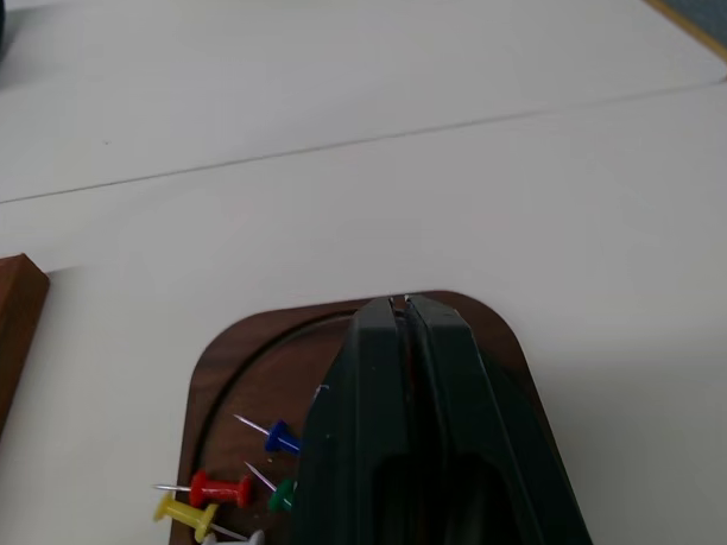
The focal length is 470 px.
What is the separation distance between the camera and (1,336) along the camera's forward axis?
14.6cm

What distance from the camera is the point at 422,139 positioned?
0.21 m

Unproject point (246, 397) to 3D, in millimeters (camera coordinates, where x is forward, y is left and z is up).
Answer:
(138, 35, -37)

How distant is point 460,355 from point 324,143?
170mm

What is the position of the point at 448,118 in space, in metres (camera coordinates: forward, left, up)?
(0.228, -0.041, 0.075)

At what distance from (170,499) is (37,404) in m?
0.06

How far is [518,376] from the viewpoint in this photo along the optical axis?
5.14 inches

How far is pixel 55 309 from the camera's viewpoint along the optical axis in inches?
6.62

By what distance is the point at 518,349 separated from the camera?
13.6cm

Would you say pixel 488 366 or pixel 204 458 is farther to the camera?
pixel 204 458

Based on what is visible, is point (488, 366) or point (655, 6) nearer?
point (488, 366)

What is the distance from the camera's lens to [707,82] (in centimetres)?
24.2

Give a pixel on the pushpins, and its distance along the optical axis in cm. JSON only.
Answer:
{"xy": [233, 490], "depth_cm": 12.2}

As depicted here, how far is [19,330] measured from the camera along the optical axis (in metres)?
0.15

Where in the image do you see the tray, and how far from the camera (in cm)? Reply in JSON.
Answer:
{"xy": [227, 379], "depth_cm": 14.0}

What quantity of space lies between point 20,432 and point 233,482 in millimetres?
72

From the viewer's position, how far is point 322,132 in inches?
8.82

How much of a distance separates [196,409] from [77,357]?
5.2 centimetres

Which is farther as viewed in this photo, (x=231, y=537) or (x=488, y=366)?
(x=231, y=537)
